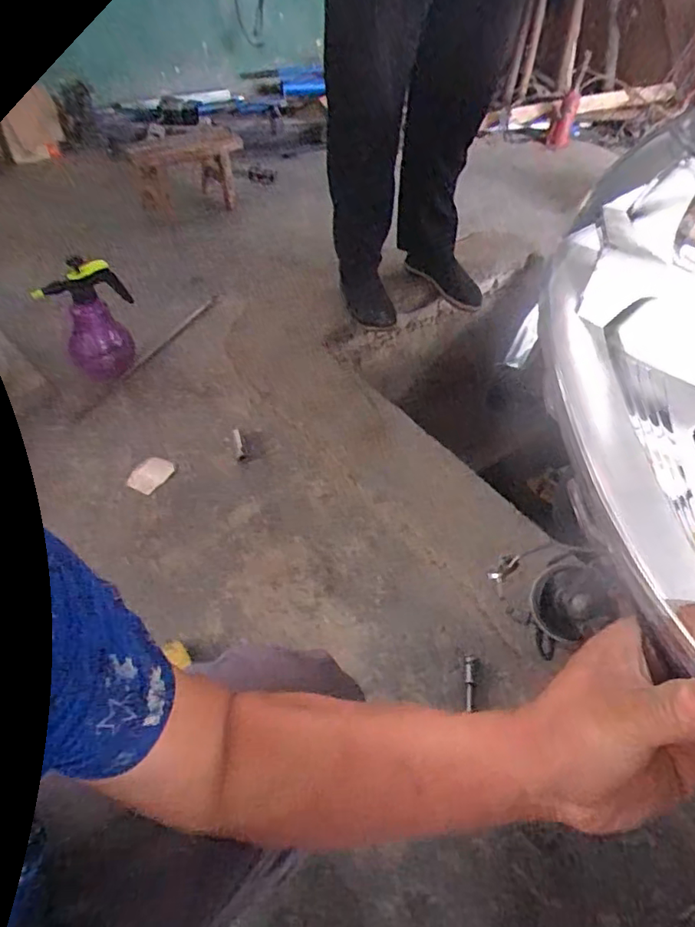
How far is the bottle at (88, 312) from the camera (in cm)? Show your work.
Edge pixels: (66, 261), (132, 364)
Physical size ≈ 26.1 cm
Size in pixels = √((132 − 66)² + (364 − 261)²) = 122 px
Focal length ≈ 540 px
Depth = focal length × physical size ÷ size in pixels = 540 × 26.1 ÷ 122 = 115.5 cm
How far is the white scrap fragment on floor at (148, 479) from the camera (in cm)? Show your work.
Edge pixels: (166, 459), (135, 491)
Physical size ≈ 8.7 cm
Size in pixels = √((166 − 135)² + (491 − 459)²) = 45 px
Depth = focal length × physical size ÷ size in pixels = 540 × 8.7 ÷ 45 = 104.4 cm
